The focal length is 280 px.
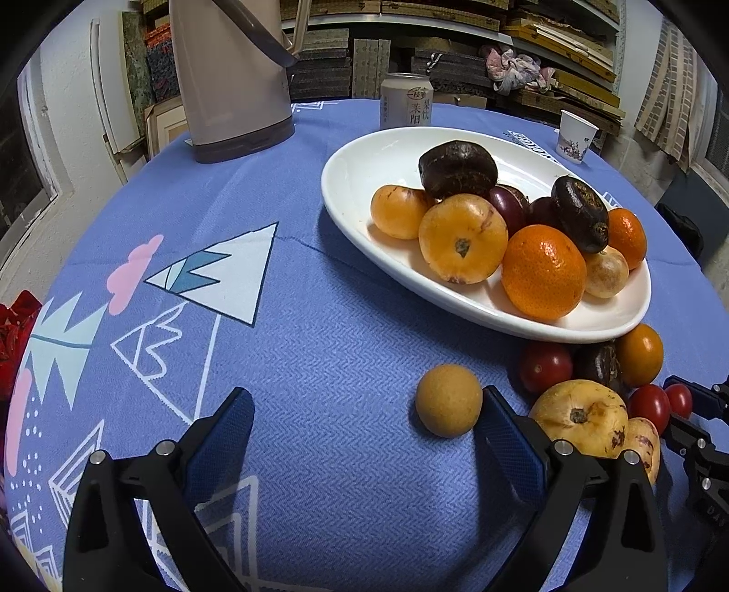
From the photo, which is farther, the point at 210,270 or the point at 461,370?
the point at 210,270

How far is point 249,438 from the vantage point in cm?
10.4

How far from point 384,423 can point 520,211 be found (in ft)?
0.441

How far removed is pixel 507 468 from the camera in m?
0.078

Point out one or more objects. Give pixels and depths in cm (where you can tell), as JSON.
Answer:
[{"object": "tall beige thermos jug", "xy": [232, 77]}, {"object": "paper cup", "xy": [575, 135], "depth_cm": 29.5}, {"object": "plate", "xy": [365, 149], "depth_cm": 20.8}, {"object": "small tan round fruit", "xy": [448, 401], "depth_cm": 9.5}, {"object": "drink can", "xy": [405, 103], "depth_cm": 25.7}]

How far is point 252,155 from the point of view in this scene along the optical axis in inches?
11.49

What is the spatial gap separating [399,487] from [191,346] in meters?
0.125

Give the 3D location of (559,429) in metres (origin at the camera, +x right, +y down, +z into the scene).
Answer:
(0.072, 0.044, 0.079)

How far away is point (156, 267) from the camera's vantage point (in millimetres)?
170

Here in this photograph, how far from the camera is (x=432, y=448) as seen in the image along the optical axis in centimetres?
10.3

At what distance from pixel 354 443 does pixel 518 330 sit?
7.9 cm

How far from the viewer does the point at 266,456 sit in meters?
0.100

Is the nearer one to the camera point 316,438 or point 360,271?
point 316,438

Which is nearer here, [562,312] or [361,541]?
[361,541]

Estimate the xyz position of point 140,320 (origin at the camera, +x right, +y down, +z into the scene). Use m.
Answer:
(-0.149, 0.007, 0.141)

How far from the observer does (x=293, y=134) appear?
333 millimetres

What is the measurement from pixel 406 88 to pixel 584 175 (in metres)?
0.306

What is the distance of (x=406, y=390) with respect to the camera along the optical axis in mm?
120
